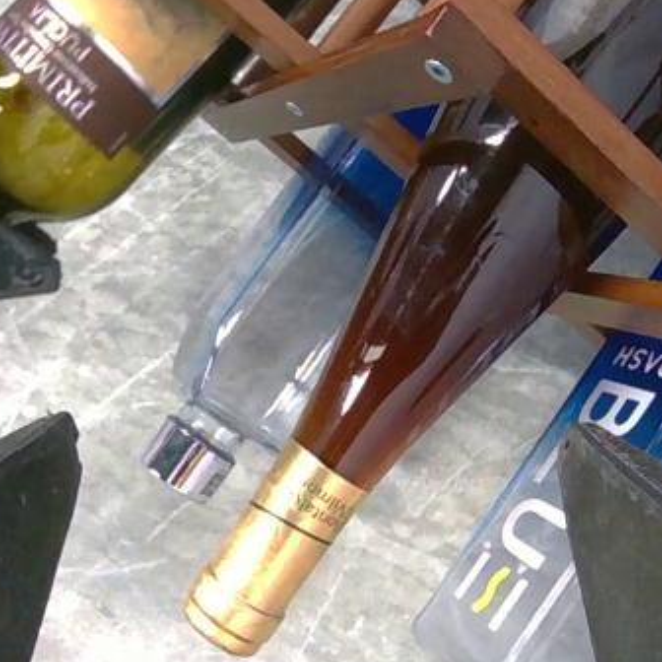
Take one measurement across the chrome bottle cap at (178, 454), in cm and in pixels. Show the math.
True span ≈ 3.2 cm
Endpoints: (155, 438), (219, 483)
Apparent span = √((219 - 155)² + (483 - 438)²) = 78 px
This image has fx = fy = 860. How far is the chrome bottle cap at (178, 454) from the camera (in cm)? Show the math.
Distance = focal length × true span / apparent span = 860 × 3.2 / 78 = 35.3 cm
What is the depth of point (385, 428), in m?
0.253
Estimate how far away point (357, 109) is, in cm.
25.3
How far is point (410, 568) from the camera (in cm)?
38.0
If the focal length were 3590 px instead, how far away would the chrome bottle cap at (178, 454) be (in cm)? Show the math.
Distance = focal length × true span / apparent span = 3590 × 3.2 / 78 = 147.3 cm
